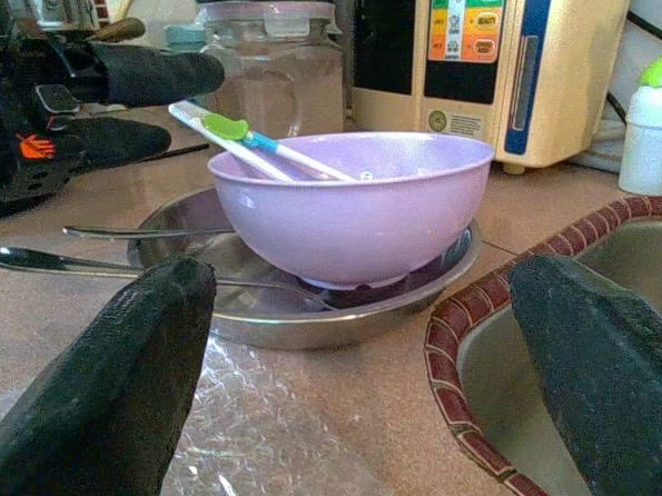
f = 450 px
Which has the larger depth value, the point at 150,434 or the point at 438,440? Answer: The point at 438,440 is the more distant one.
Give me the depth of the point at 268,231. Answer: 0.197 m, roughly.
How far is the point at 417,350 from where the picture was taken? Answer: Roughly 0.201 m from the viewpoint.
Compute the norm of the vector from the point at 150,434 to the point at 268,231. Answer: About 0.135 m, straight-line.
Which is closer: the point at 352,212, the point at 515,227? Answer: The point at 352,212, I think.
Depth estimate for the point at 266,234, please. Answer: About 0.199 m.
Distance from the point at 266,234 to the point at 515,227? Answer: Close to 0.197 m.
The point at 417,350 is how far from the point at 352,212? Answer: About 0.071 m apart.
